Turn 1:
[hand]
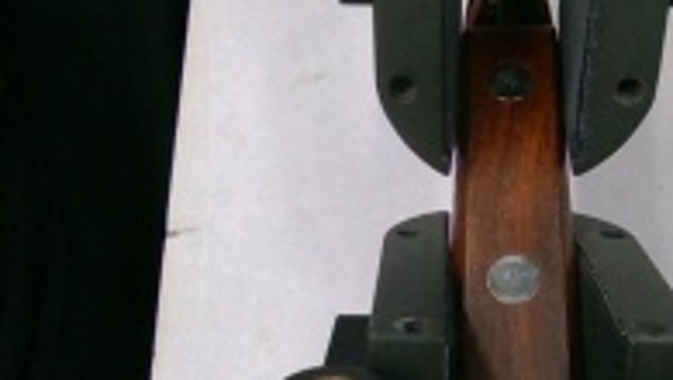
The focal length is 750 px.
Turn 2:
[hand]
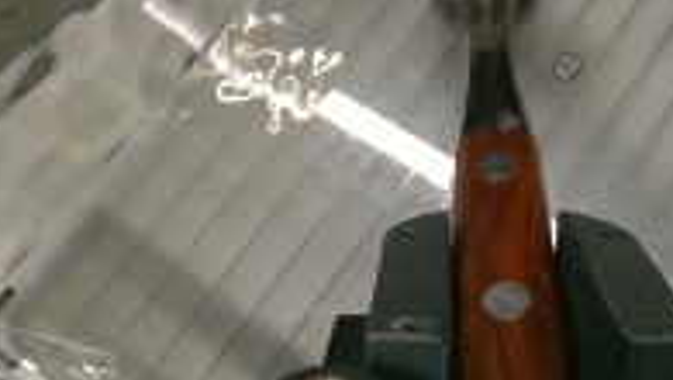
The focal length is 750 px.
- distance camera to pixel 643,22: 17.6 centimetres
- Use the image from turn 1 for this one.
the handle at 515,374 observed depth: 6.5 centimetres
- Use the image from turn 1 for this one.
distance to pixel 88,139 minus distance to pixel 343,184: 7.9 centimetres
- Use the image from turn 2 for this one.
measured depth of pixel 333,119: 17.9 centimetres
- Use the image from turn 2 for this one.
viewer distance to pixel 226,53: 18.7 centimetres
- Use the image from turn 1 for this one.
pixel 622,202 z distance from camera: 14.2 centimetres
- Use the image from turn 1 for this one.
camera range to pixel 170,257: 16.0 centimetres
